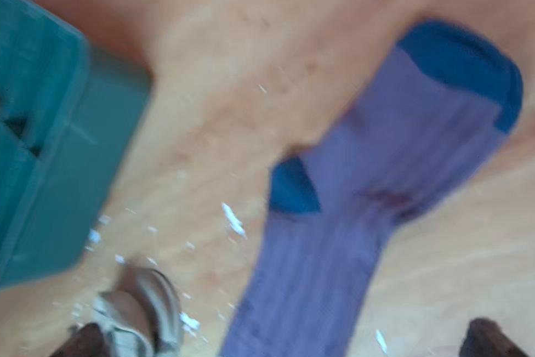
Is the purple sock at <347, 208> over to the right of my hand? Yes
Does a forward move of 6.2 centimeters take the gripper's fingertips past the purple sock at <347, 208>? No
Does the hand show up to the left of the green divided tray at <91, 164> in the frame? No
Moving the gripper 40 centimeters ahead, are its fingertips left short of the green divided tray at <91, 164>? No
